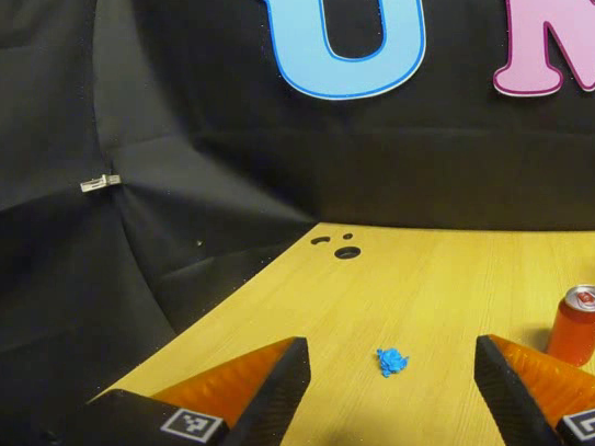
I'd like the distance from the camera to the point at <590, 83>.
1: 55.0 in
2: 28.4 in
3: 14.7 in
3: 14.7 in
Give me the depth of the point at <215, 7>.
1: 24.7 in
2: 11.6 in
1: 24.7 in
Relative to the point at <500, 250>, how far back does the point at <325, 150> sit?
1: 4.1 in
2: 2.2 in
3: 1.1 in
1: 4.1 in
Along the viewing direction, how far away is the point at <496, 119>?
1: 19.8 in
2: 74.6 in
3: 38.4 in
4: 10.2 in
1: 19.8 in
In this picture, how far from the camera is the point at <569, 170>?
1: 18.9 in
2: 12.3 in
3: 29.0 in
1: 18.9 in
Can you tell how far the point at <586, 313> is from the camera?
1: 22.6 in
2: 4.8 in
3: 10.4 in
4: 2.2 in
3: 10.4 in
Could you tell me how far apart the point at <569, 170> and the point at <325, 150> really are?
1: 18.7 in
2: 82.6 in
3: 173.3 in
4: 39.3 in
1: 18.7 in
